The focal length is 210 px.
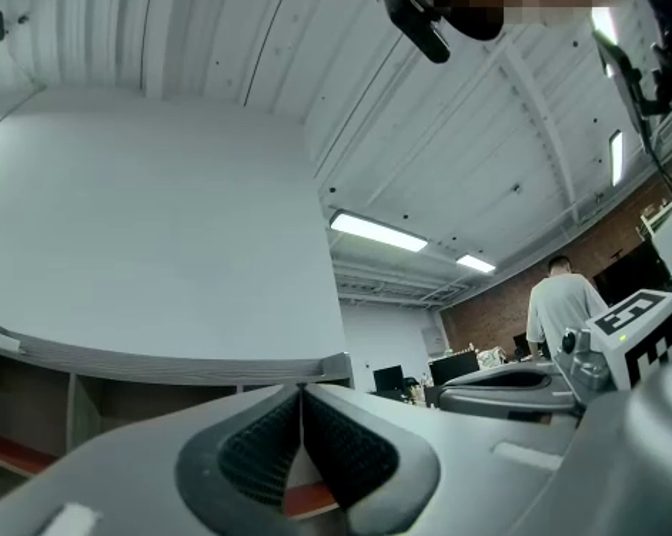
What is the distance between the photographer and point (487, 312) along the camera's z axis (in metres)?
4.644

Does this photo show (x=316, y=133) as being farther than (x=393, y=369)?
No

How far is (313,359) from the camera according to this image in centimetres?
56.8

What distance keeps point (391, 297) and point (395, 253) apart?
1.537 meters

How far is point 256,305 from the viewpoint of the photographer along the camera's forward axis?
0.562 m

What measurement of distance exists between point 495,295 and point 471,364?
135.05 inches

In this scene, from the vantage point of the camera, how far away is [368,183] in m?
2.088

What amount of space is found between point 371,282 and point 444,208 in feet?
6.274

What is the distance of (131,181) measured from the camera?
1.698 feet

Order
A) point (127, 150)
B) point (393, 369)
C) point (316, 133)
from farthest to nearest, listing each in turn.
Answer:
1. point (393, 369)
2. point (316, 133)
3. point (127, 150)

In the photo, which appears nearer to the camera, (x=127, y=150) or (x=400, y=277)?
(x=127, y=150)

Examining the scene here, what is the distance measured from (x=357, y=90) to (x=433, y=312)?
5.428m

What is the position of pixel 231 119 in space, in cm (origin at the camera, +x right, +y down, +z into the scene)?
(-57.1, -89.0, 102.4)

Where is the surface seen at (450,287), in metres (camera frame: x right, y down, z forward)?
(2.643, 0.419, 4.804)

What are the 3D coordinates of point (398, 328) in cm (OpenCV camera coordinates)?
(140.2, 131.5, 463.0)

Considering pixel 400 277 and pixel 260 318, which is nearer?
pixel 260 318

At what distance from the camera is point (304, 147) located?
4.019 feet

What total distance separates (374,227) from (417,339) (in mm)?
3766

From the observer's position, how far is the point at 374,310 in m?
4.544

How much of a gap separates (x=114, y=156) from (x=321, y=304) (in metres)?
0.991

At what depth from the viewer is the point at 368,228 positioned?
6.403ft

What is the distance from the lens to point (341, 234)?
2.591 m

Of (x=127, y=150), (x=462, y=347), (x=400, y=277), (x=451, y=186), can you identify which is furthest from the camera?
(x=462, y=347)
